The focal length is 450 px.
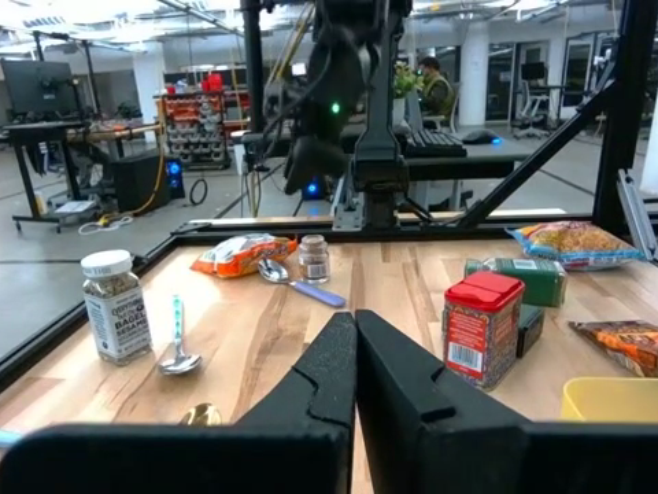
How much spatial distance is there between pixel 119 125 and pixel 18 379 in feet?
15.673

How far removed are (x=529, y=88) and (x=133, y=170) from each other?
4.101m

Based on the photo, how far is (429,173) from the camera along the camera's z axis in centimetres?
117.4

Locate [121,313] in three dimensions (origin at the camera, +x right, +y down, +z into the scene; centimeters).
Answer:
(-20.5, 6.5, 42.7)

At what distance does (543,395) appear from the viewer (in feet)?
1.203

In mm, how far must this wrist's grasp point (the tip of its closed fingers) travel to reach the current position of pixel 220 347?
382

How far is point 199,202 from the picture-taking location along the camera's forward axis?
4.591 meters

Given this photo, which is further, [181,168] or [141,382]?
[181,168]

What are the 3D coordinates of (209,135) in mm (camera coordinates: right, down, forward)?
(-1350, -1252, 4931)

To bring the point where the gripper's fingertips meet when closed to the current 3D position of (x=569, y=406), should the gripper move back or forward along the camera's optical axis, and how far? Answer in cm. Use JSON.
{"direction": "forward", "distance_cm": 15.7}

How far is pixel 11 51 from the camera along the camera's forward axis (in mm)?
4708

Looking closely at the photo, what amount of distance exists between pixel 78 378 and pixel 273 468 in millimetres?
462

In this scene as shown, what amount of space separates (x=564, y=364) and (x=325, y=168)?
1.059 ft

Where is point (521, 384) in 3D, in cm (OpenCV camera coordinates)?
(16.3, 11.7, 38.1)

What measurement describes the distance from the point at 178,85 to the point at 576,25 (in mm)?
4110

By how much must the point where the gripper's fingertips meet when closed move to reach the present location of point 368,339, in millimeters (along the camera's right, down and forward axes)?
(2, -2, -22)

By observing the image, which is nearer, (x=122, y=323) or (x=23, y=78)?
(x=122, y=323)

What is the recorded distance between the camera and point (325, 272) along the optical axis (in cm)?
61.4

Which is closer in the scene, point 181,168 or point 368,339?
point 368,339

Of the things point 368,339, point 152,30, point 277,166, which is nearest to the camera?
point 368,339

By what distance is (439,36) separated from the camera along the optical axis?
4.346m

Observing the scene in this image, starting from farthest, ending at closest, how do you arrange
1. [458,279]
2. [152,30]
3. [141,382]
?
[152,30] > [458,279] > [141,382]

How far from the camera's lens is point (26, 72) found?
366.0cm

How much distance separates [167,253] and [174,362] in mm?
372

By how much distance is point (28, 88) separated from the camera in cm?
368.0

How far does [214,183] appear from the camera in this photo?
197.29 inches

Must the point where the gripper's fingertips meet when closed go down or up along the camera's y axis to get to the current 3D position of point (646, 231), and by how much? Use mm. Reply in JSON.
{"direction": "up", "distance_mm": 43}
